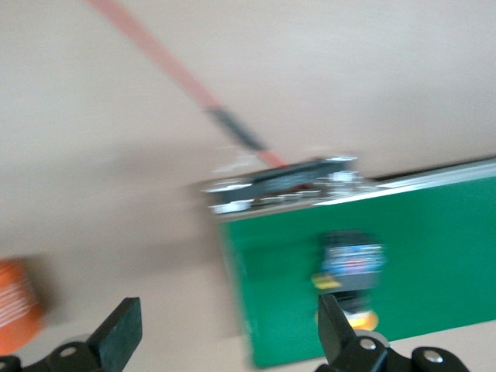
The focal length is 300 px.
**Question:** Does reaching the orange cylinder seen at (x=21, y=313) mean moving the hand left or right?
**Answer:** Left

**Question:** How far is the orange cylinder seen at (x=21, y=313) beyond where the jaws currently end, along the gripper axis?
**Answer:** 0.114 m

